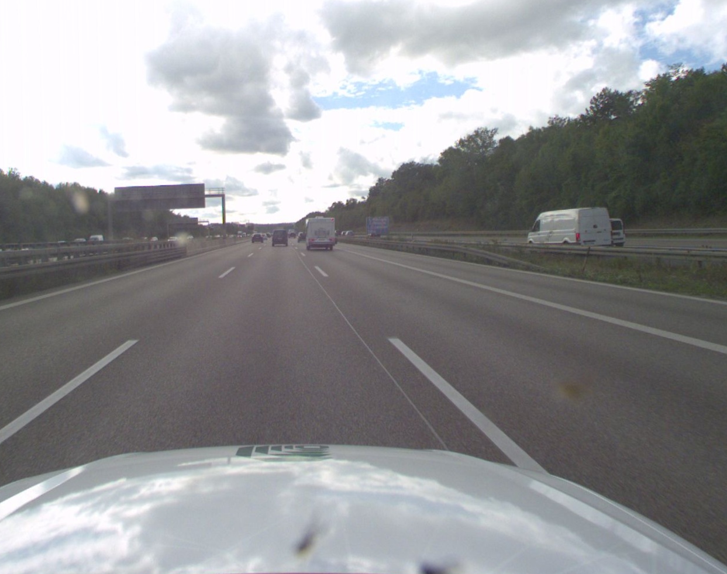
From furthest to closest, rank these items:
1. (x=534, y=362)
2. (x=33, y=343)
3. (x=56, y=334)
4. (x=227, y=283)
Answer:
1. (x=227, y=283)
2. (x=56, y=334)
3. (x=33, y=343)
4. (x=534, y=362)

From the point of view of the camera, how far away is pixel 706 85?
198 ft

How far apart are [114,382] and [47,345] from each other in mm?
2617

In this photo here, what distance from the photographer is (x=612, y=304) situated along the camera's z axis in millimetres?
12267

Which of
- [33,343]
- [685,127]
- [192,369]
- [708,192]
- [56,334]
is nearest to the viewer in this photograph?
[192,369]

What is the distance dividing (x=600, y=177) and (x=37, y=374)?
65.2 metres

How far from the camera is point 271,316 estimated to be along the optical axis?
10.3m

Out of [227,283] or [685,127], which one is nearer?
[227,283]

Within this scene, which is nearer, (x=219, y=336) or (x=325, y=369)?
(x=325, y=369)

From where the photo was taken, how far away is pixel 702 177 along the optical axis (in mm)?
49459

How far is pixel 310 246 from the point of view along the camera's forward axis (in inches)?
1920

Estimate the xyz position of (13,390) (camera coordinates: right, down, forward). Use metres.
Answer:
(-3.44, 1.01, 5.21)

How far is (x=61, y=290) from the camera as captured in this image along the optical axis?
1499 centimetres

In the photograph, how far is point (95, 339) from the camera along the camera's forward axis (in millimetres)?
7937

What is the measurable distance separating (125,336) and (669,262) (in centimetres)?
1964

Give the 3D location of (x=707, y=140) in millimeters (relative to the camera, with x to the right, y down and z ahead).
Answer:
(26421, -11619, 48637)

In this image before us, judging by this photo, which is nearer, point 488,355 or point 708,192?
point 488,355

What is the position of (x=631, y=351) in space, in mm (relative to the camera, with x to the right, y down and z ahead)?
(3188, 744, 7709)

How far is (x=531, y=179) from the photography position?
241 feet

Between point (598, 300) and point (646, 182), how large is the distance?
49.3 metres

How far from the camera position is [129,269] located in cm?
2457

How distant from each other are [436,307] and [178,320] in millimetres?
5077

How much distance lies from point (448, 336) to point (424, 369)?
2.33 metres
